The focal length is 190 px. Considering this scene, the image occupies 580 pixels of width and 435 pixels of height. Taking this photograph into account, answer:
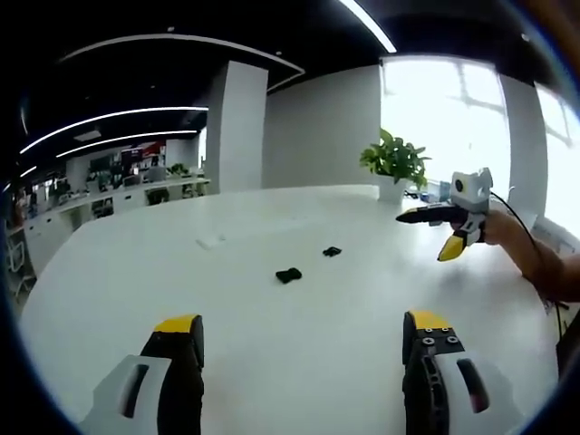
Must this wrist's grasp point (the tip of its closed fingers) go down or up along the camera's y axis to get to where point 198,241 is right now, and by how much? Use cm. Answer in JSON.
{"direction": "up", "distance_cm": 2.5}

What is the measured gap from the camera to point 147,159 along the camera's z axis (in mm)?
3249

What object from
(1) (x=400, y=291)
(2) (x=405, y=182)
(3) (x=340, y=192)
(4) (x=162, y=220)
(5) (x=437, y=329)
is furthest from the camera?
(3) (x=340, y=192)

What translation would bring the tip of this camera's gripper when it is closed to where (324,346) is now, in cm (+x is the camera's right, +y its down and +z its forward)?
(2.4, 4.8, 1.4)

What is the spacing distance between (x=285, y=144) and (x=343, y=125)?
1.19m

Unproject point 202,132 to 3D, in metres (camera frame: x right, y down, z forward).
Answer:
(-3.161, -3.103, 5.150)

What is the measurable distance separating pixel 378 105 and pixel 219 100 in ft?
7.07

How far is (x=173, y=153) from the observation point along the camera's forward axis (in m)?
5.07

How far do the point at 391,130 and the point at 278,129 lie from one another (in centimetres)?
206.9

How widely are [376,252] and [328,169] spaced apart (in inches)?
104.52

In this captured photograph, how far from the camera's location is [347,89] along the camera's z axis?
87.73 inches

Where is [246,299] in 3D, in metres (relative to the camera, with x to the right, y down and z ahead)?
(-0.057, 0.077, 0.193)

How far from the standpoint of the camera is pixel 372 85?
6.517ft

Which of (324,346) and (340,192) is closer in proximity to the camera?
(324,346)

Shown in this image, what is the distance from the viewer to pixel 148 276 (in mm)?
201

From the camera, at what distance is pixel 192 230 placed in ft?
1.25

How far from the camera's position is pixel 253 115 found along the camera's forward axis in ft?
7.74

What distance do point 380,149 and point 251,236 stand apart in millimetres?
832

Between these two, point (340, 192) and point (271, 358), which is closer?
point (271, 358)

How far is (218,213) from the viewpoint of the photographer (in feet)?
1.71

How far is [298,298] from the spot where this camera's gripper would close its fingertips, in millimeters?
81

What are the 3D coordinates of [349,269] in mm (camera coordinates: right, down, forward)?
(70, 59, 263)

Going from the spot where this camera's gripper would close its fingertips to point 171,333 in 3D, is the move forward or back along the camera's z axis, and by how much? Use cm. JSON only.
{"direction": "back", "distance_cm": 5.4}

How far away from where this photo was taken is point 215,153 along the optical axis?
7.701 feet

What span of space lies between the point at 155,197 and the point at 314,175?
3411mm

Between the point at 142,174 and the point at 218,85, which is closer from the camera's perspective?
the point at 218,85

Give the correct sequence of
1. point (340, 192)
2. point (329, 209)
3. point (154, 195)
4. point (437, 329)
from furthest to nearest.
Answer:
point (154, 195) > point (340, 192) > point (329, 209) > point (437, 329)
